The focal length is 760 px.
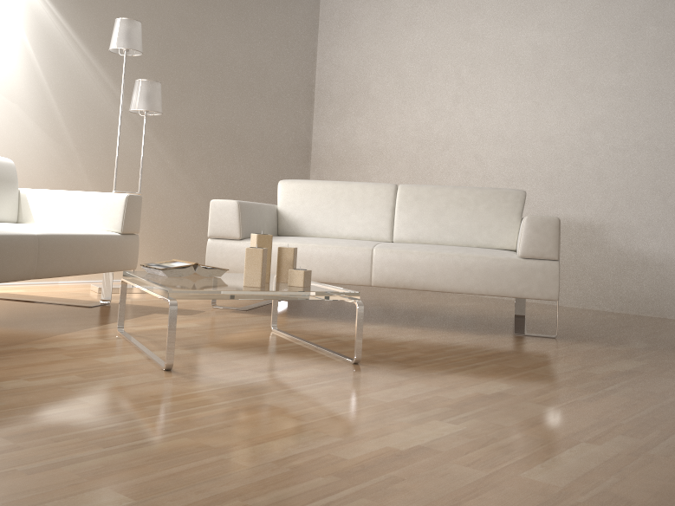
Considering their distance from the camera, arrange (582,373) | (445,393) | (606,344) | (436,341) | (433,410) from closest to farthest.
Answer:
(433,410) < (445,393) < (582,373) < (436,341) < (606,344)

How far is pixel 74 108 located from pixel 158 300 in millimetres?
1513

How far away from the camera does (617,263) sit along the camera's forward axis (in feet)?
17.0

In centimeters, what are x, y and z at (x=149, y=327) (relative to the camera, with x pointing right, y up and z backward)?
(-81, -31, -333)

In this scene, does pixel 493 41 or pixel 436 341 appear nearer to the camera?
pixel 436 341

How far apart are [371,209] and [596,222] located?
5.85ft

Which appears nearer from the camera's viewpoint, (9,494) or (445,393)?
(9,494)

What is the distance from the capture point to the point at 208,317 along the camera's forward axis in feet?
12.3

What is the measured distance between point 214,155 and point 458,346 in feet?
10.5

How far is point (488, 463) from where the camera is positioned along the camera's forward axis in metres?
1.71

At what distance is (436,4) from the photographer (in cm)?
601

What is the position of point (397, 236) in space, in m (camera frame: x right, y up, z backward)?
(0.34, 0.09, -4.36)

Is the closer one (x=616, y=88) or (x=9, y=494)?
(x=9, y=494)

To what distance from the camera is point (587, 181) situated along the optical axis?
528 centimetres

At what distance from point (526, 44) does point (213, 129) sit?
2479 millimetres

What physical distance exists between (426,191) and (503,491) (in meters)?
2.97

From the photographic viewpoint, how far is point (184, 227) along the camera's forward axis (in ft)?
18.8

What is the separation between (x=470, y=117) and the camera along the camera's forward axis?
583 cm

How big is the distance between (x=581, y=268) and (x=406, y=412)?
11.7 feet

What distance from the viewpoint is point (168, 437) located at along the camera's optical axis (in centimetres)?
175

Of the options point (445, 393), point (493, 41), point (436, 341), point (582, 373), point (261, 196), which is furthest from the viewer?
point (261, 196)

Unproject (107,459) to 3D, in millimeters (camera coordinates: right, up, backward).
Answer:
(-459, -406, -1574)

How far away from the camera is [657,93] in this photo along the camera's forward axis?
16.3ft
